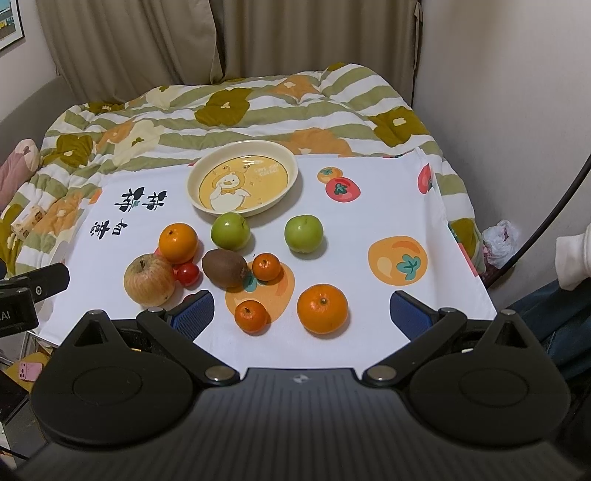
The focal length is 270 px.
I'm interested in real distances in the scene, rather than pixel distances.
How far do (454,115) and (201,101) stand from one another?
1123 millimetres

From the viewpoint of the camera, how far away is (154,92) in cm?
123.4

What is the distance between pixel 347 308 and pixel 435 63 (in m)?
1.271

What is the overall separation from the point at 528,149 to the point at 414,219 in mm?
543

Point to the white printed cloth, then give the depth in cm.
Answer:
[387,207], 43.4 cm

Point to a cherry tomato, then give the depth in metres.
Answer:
[187,273], 0.346 metres

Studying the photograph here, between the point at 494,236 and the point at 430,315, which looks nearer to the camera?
the point at 430,315

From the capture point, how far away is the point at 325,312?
0.947 ft

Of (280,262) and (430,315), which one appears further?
(280,262)

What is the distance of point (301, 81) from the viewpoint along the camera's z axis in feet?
3.845

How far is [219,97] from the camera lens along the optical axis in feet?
3.518

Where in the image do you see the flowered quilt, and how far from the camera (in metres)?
[229, 107], 1.017 metres

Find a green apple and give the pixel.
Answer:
(230, 230)

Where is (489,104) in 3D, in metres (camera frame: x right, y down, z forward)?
(0.655, -0.422, 0.712)

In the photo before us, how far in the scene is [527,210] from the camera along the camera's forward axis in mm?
605

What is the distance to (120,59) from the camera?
113.9 cm

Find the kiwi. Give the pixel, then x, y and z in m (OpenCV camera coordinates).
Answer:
[224, 267], at (-0.095, 0.051, 0.339)

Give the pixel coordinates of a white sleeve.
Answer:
(574, 259)

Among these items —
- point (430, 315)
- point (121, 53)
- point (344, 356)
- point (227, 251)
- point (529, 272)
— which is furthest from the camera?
point (121, 53)

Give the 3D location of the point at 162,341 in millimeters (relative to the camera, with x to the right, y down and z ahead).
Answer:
(-40, 33, 68)

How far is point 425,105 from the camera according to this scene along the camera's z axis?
122.3 cm

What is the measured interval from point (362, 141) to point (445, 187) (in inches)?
12.03

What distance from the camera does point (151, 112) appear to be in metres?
1.076
